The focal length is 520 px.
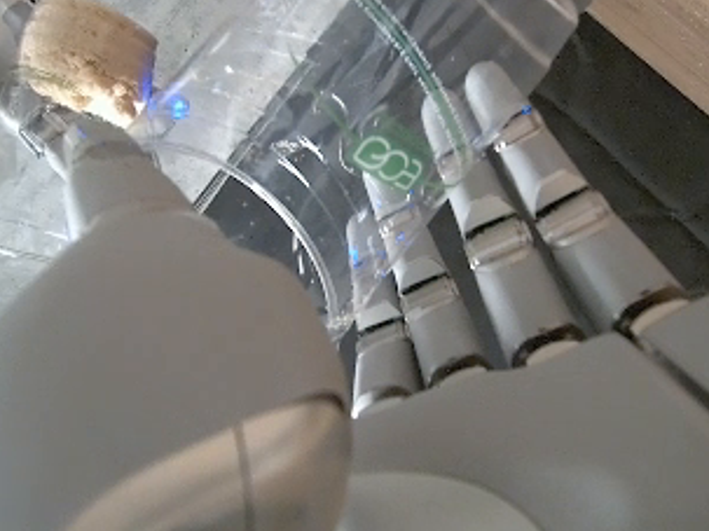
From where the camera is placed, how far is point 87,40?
0.864 feet

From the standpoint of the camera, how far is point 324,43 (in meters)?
0.112

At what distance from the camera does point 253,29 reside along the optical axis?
4.46 inches

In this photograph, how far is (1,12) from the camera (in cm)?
33.4

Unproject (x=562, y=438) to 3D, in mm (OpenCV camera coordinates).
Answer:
(25, 19, 62)

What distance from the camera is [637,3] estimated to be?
0.441 m

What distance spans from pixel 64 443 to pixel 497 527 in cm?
4.4

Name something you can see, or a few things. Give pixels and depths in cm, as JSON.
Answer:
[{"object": "sugar cup", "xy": [83, 57], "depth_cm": 26.3}]

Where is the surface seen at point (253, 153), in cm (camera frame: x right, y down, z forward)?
(-2.2, -2.3, 11.7)

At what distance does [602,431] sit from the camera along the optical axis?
61mm

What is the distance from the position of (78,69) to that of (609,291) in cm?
26.9

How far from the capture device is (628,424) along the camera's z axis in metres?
0.061

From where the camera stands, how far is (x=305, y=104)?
0.115 m

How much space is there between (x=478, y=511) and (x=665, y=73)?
56.3 cm
